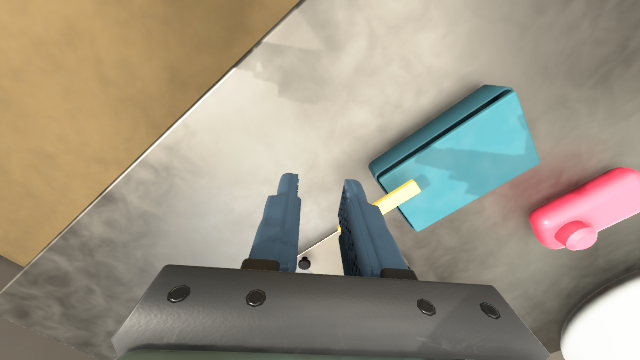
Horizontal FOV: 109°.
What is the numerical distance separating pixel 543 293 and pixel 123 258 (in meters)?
0.98

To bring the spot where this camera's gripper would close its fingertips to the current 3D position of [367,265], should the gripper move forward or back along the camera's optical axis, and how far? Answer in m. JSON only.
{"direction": "back", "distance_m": 0.068}

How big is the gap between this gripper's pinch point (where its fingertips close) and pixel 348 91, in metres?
0.25

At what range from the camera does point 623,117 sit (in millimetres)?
391

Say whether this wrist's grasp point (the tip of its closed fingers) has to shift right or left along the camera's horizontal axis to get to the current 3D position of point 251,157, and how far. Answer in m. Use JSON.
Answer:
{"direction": "left", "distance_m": 0.116}

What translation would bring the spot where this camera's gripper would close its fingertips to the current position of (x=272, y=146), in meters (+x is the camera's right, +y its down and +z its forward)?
(-0.079, -0.066, 0.235)

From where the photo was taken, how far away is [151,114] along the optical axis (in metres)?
1.10

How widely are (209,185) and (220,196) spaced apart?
0.03 metres

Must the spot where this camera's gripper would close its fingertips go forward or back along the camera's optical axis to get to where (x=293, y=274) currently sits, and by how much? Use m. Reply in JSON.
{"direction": "back", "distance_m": 0.089}

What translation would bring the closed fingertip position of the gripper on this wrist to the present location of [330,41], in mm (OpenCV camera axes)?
(15, -203, 172)

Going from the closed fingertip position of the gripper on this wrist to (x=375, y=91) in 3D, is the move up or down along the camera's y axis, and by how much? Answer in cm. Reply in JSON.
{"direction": "up", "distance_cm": 14.5}

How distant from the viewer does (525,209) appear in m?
0.47

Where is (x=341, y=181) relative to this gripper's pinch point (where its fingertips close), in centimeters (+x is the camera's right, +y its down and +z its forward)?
(4.0, -0.7, 27.0)

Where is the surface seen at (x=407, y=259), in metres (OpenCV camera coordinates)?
(0.194, 0.176, 0.516)

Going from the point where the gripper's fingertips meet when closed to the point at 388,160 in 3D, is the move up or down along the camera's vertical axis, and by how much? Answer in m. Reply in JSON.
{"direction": "up", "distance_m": 0.041}

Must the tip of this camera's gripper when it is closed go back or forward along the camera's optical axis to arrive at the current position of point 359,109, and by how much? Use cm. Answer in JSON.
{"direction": "forward", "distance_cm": 21.4}

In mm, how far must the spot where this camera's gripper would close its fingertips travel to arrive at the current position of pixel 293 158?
255

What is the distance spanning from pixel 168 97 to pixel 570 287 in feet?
5.09

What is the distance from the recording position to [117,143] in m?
1.16

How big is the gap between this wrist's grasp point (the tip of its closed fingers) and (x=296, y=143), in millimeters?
248
